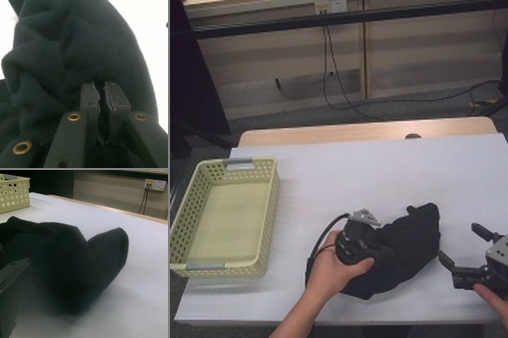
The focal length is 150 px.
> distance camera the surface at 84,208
50.0 cm.
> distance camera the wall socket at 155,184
127.7 cm.
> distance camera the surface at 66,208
48.8 cm.
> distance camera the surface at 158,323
16.2 cm.
